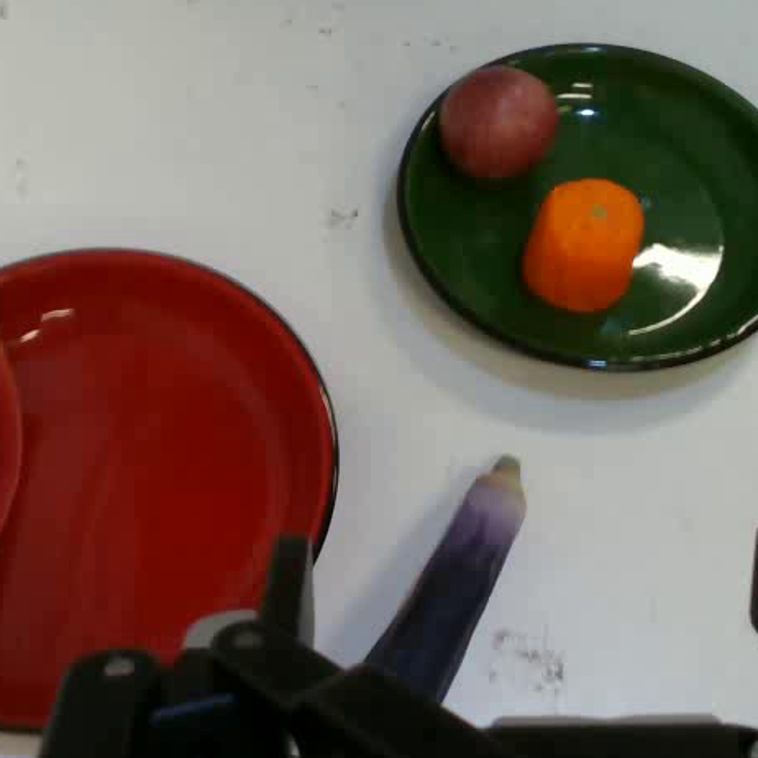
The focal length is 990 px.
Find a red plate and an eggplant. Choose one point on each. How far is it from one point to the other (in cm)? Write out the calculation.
Red plate: pixel (166, 488), depth ~ 49.8 cm
Eggplant: pixel (452, 586), depth ~ 43.9 cm
Difference in the image plane ~ 14.2 cm
Depth difference = 49.8 - 43.9 = 5.9 cm
Straight-line distance = sqrt(difference in the image plane**2 + depth difference**2) = sqrt(14.2**2 + 5.9**2) = 15.4 cm
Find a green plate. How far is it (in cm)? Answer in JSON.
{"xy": [706, 176], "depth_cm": 59.2}
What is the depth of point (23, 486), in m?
0.499
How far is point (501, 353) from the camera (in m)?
0.539
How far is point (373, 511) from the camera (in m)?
0.497
